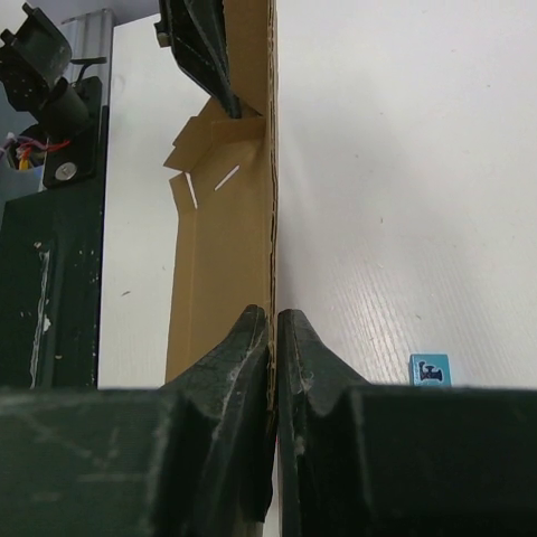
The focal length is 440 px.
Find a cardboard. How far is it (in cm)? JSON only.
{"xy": [228, 229], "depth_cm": 36.2}
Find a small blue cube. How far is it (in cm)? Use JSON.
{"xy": [430, 369], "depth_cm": 34.3}
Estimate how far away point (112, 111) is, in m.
0.612
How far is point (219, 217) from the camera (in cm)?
38.0
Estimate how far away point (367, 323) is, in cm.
39.0
